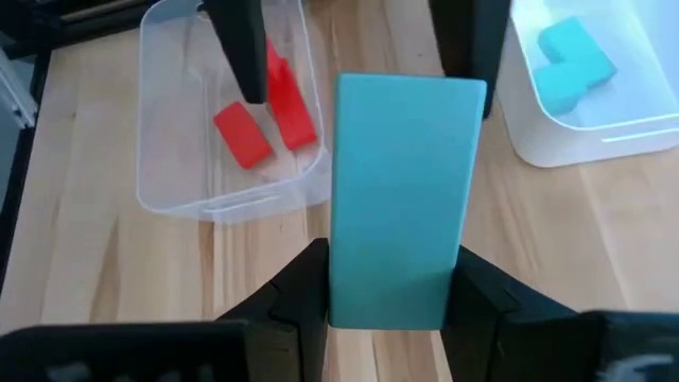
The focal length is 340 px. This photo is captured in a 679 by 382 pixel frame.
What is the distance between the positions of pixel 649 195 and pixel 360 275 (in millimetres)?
285

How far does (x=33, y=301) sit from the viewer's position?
326 mm

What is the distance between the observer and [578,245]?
0.835ft

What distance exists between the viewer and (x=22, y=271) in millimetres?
339

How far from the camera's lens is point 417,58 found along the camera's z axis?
0.33m

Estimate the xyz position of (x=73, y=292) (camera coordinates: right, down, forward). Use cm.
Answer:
(-25.9, 9.5, 32.1)

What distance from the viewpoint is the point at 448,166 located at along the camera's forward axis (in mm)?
74

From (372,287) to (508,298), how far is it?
0.100ft

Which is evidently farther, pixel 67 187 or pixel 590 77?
pixel 67 187

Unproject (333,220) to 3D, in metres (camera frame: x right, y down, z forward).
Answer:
(-0.003, 0.006, 0.079)

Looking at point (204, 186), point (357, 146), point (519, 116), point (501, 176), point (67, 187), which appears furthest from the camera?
point (67, 187)

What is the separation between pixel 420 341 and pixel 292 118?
0.21m

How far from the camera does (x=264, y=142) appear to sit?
12.41 inches

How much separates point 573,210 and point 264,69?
258mm

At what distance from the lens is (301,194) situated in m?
0.27

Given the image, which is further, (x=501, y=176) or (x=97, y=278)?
(x=97, y=278)

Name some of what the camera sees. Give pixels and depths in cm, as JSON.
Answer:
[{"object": "white tray", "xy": [530, 127], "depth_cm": 24.0}]

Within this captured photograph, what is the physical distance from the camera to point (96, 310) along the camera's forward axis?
0.31 meters
